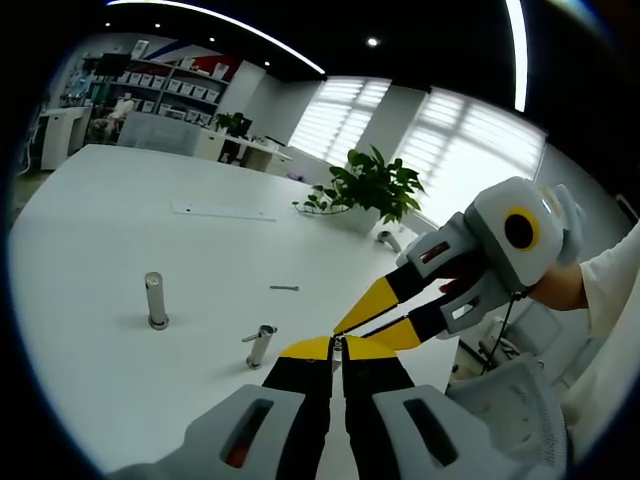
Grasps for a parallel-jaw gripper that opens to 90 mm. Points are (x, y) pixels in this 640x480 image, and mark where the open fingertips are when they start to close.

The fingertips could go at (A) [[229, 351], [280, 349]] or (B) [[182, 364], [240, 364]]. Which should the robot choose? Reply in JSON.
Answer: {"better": "A", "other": "finger_hits_object"}

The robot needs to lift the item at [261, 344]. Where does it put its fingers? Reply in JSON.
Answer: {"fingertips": [[257, 328], [269, 367]]}

